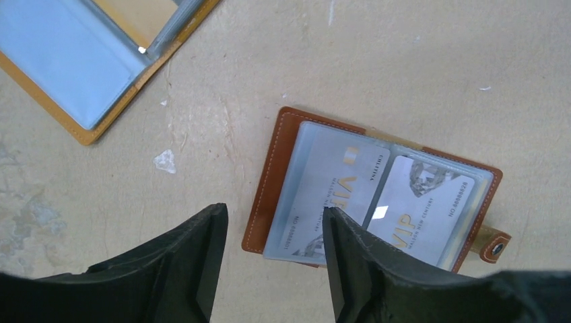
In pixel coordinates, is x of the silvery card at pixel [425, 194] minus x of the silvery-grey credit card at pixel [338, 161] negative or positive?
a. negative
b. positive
b. positive
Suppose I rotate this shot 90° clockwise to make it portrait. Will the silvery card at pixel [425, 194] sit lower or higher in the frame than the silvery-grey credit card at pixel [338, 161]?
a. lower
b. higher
a. lower
